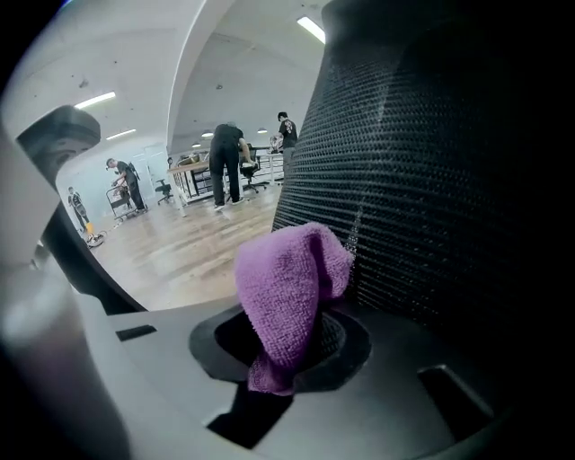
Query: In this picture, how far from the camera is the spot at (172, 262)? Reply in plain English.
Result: That's 97.5 cm.
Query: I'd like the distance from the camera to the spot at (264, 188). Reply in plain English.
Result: Roughly 314.2 cm.
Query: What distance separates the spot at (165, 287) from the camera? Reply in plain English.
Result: It's roughly 74.1 cm from the lens.
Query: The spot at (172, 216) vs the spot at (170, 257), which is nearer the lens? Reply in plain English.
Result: Looks like the spot at (170, 257).
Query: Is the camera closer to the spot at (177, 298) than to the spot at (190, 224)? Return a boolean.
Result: true
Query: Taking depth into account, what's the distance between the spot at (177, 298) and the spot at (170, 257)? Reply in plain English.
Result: My estimate is 56.5 cm.
